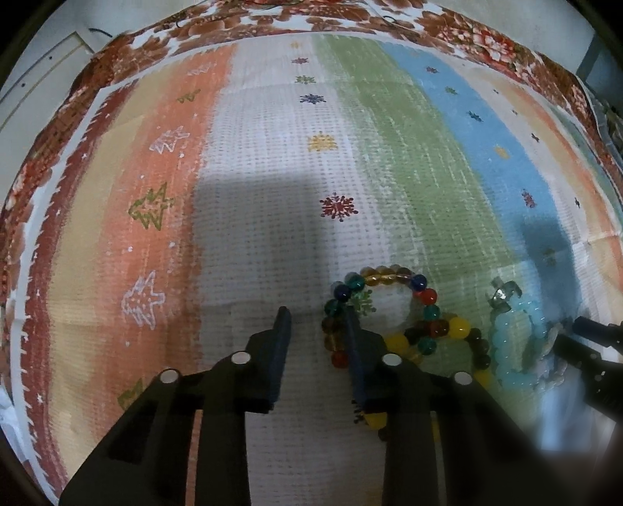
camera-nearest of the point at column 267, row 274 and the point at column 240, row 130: the point at column 267, row 274
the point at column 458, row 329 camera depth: 4.5 in
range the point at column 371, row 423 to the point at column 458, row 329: 2.7 in
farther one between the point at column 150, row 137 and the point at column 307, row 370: the point at column 150, row 137
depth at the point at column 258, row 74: 8.3 in
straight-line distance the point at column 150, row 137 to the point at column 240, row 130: 4.1 in
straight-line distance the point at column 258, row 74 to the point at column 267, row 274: 9.2 in
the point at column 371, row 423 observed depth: 3.8 in
